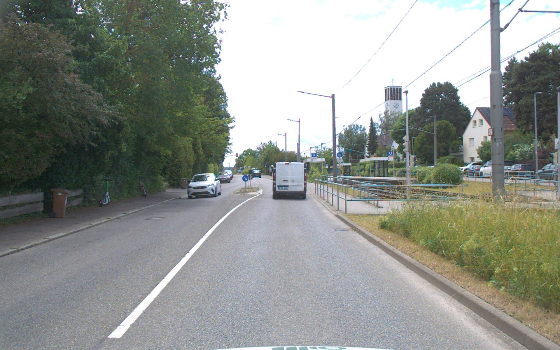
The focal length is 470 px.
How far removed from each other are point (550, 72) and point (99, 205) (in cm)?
5956

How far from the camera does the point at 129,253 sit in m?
8.83

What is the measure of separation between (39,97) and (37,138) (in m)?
1.51

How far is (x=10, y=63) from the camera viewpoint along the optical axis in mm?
12491

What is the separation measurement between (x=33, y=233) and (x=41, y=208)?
4696mm

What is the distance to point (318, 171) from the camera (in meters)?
58.8

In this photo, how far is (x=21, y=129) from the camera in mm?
13284

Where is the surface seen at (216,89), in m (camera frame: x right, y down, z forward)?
(-7.35, -8.44, 50.82)

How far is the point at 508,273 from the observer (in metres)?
5.95

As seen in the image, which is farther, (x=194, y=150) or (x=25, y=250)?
(x=194, y=150)

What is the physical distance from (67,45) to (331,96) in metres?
37.4

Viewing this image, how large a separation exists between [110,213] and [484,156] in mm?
53250

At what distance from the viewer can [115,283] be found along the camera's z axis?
6414 millimetres

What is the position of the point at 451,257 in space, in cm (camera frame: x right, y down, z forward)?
(271, 131, 765)

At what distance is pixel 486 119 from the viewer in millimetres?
72322

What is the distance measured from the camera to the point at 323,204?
70.7ft

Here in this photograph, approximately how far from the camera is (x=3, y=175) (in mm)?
13277

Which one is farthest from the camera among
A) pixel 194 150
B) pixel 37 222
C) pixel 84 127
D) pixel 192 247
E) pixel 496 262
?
pixel 194 150

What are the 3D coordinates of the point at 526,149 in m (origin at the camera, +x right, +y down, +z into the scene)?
(25.60, -2.31, 49.92)

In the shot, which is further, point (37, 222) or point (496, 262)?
point (37, 222)

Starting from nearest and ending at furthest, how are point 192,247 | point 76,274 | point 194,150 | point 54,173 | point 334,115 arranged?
1. point 76,274
2. point 192,247
3. point 54,173
4. point 334,115
5. point 194,150

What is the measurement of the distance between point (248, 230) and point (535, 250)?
7472mm

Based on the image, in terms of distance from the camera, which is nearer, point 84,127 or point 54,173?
point 84,127
